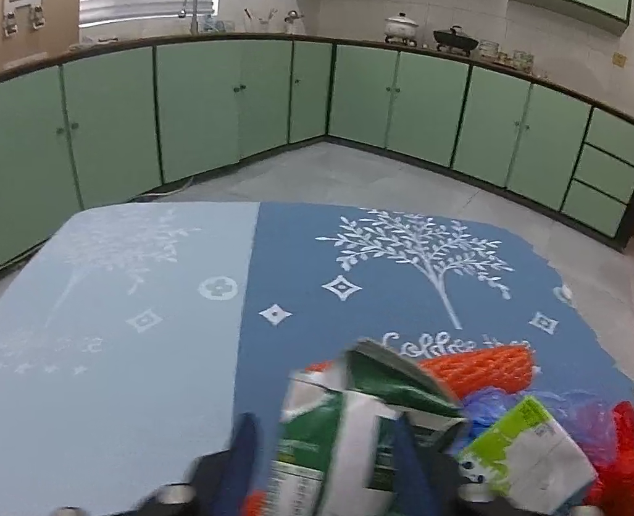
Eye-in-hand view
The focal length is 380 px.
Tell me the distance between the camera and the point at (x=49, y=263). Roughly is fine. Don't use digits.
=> three hundred thirty-one millimetres
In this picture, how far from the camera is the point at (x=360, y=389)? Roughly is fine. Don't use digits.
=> one hundred five millimetres
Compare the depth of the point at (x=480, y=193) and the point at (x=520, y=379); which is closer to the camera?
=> the point at (x=520, y=379)
